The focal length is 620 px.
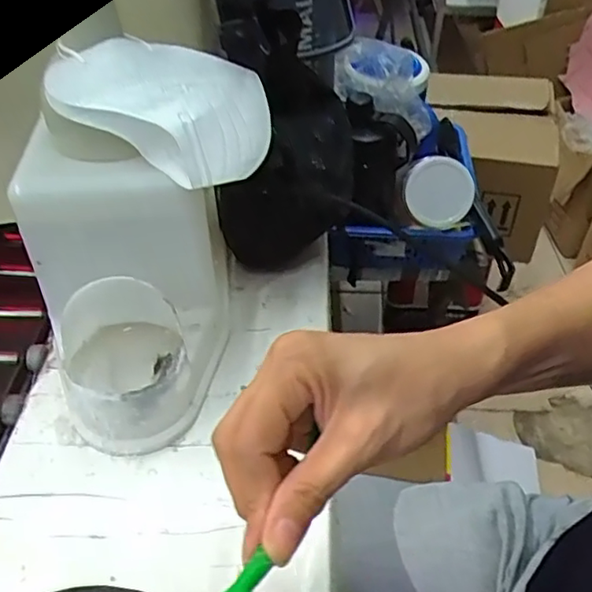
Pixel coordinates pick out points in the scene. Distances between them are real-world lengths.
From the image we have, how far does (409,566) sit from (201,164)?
0.315 m

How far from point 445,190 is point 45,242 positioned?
1.809 ft

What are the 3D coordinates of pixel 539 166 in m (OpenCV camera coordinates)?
(0.453, -0.241, 1.151)

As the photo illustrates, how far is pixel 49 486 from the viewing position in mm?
423

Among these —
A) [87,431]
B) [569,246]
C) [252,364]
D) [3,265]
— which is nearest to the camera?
[87,431]

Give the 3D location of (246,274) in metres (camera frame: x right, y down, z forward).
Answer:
(-0.047, -0.020, 0.586)

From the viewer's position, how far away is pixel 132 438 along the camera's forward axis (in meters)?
0.434

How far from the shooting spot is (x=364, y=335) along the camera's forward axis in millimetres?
273

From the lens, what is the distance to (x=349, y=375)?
9.79 inches

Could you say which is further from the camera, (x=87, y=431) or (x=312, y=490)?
(x=87, y=431)

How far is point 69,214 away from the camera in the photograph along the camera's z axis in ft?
1.387

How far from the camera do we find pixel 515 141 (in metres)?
1.214

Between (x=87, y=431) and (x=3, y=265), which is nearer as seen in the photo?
(x=87, y=431)

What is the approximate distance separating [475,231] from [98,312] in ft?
1.899

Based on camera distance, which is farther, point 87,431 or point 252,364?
point 252,364

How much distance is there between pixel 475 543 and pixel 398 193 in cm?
53.4

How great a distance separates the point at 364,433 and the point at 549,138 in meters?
1.143

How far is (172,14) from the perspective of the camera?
17.36 inches

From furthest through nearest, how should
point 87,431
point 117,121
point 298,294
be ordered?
point 298,294, point 87,431, point 117,121

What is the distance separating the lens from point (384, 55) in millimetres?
823

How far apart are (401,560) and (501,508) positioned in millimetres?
92

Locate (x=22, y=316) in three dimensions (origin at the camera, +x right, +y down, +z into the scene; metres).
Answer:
(-0.267, 0.020, 0.604)

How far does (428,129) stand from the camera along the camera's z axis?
2.789ft
